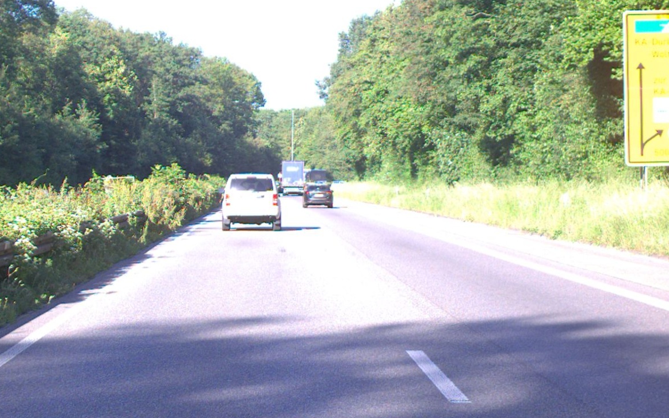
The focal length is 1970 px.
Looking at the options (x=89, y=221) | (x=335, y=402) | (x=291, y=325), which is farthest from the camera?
(x=89, y=221)

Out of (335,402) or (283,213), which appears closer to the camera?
(335,402)

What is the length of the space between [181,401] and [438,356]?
4204 millimetres

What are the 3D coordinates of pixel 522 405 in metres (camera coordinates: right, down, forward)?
(1.29, 1.35, 13.61)

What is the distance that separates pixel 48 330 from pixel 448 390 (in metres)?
6.51

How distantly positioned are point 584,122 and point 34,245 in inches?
2009

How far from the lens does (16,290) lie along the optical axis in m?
22.6

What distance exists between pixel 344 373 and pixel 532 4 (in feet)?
213

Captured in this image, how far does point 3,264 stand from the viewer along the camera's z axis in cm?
2304

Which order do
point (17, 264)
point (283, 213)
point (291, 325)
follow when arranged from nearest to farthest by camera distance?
1. point (291, 325)
2. point (17, 264)
3. point (283, 213)

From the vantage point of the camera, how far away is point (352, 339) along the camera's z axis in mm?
19195

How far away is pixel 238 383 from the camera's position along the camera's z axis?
49.1 feet

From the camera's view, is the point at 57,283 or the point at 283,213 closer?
the point at 57,283

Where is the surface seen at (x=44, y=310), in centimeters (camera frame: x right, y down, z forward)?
(-335, 117, 2263)

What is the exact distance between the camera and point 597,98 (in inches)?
2843

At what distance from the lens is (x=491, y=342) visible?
62.0 ft

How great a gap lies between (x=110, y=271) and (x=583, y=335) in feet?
42.5

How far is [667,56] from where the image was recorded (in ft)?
170

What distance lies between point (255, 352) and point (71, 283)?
8.38 metres

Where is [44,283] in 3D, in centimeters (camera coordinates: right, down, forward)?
(-366, 94, 2478)

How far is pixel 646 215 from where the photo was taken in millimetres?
43531

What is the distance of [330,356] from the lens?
17.4 meters

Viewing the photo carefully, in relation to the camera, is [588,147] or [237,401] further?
[588,147]
